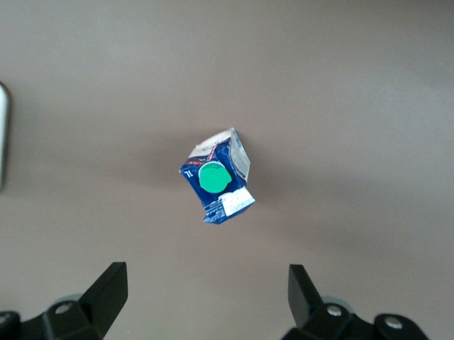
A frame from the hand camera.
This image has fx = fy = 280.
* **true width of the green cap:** 3 centimeters
